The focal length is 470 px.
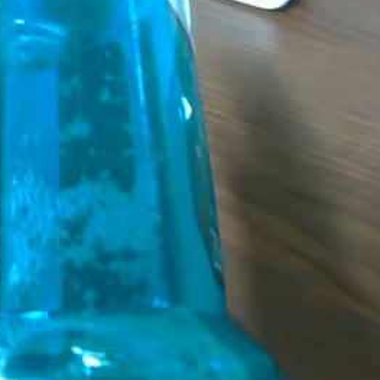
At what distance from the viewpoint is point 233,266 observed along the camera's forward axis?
258 mm

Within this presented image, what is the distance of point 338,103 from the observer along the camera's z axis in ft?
1.09

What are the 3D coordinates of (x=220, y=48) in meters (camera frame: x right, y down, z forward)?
(0.021, -0.105, 0.359)

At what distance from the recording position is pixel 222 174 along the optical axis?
293 mm

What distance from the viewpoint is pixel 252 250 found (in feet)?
0.87

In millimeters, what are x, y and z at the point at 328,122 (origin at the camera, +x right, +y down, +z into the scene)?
(86, -43, 323)

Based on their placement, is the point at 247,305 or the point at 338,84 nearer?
the point at 247,305

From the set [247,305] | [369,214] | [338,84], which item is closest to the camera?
[247,305]

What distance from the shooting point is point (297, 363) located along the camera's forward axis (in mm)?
232

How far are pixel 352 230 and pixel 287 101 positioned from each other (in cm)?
10.0

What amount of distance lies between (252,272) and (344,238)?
5.6 cm

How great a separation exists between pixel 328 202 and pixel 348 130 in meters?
0.06

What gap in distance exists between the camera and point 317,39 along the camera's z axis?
1.214ft

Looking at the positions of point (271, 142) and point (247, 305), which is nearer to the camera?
point (247, 305)

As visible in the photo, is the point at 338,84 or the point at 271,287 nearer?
the point at 271,287

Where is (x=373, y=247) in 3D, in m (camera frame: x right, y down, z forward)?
(0.096, 0.031, 0.272)

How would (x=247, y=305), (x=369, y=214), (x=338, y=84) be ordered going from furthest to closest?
1. (x=338, y=84)
2. (x=369, y=214)
3. (x=247, y=305)

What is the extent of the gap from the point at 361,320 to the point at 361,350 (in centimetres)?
1.5

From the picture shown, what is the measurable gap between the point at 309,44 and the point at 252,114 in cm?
8.7

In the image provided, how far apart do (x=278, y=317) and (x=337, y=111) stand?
0.15 metres

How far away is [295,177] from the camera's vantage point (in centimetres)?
29.6

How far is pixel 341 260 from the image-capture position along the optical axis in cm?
26.6

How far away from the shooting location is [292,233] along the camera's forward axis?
10.75 inches
